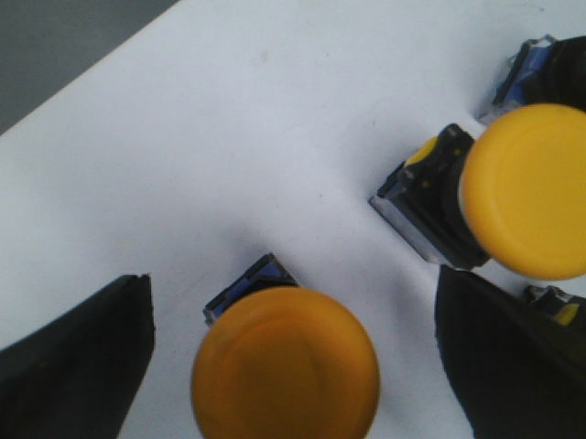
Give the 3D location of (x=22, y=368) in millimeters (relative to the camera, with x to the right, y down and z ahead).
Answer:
(-40, 25, 66)

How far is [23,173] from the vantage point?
15.8cm

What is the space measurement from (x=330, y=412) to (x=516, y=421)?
34 mm

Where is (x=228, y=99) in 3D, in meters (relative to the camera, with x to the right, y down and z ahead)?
(-0.024, -0.037, 0.167)

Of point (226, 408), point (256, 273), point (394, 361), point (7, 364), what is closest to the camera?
point (7, 364)

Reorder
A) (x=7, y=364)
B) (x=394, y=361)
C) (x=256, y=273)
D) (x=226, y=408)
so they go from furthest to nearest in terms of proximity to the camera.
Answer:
1. (x=394, y=361)
2. (x=256, y=273)
3. (x=226, y=408)
4. (x=7, y=364)

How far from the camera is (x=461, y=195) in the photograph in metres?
0.101

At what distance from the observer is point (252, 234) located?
16.5 centimetres

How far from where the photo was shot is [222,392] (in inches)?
3.46

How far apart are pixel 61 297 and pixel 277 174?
8.7 cm

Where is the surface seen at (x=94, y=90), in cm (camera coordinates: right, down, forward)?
(-7.1, -3.9, 16.2)

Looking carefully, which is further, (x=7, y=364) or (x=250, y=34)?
(x=250, y=34)

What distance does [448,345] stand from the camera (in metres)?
0.107

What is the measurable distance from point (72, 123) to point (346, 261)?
0.363 ft

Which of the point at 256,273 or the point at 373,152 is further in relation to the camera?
the point at 373,152

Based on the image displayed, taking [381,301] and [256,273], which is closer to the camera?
[256,273]

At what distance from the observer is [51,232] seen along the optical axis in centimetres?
15.8

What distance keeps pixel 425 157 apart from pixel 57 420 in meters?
0.108

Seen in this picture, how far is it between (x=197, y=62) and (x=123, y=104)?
0.031 m

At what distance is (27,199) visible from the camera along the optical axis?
0.158 metres

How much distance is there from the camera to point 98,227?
0.524ft

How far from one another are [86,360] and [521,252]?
0.088m

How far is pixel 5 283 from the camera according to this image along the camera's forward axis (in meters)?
0.155
